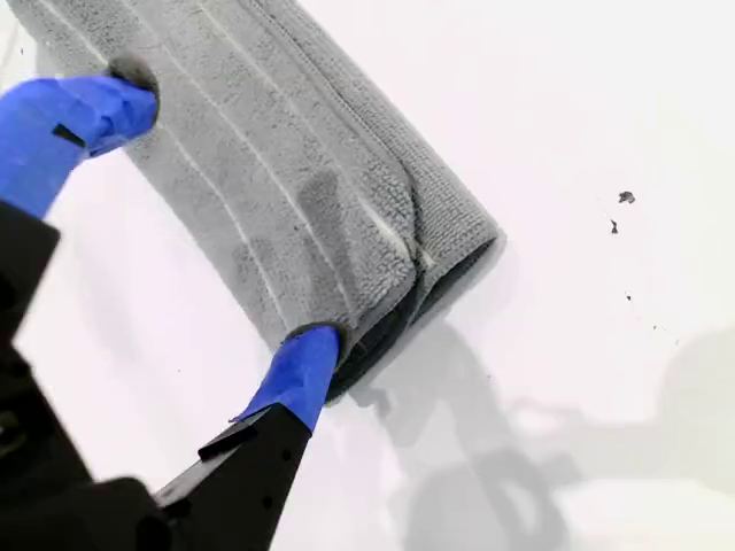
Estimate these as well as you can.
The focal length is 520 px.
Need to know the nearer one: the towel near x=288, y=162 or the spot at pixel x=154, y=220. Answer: The towel near x=288, y=162, I think.
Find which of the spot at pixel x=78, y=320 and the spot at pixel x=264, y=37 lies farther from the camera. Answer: The spot at pixel x=78, y=320 is more distant.
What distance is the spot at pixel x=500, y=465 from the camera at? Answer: The camera is 17.4 centimetres from the spot at pixel x=500, y=465.
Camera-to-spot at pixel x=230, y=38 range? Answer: Looks like 20.2 centimetres.
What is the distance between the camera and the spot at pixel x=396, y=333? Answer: 18.1 centimetres.
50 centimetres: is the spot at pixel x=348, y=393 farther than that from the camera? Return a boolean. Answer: false
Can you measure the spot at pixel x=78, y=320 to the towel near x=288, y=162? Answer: Close to 21.8 centimetres.
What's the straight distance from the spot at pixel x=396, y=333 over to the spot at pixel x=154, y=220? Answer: Close to 15.8 centimetres.
